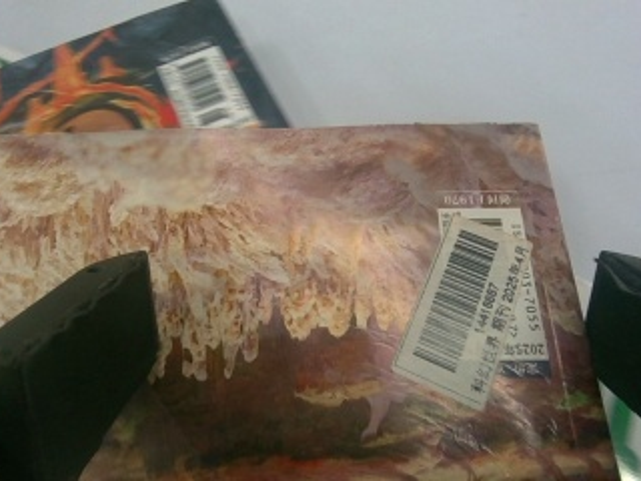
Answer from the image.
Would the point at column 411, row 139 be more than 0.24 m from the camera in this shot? no
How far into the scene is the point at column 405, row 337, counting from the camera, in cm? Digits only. 9.4
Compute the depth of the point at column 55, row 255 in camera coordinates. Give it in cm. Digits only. 10.0
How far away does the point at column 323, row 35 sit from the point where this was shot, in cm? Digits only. 17.6
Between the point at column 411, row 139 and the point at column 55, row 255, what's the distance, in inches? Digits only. 3.6
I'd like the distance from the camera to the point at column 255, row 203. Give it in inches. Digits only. 3.8
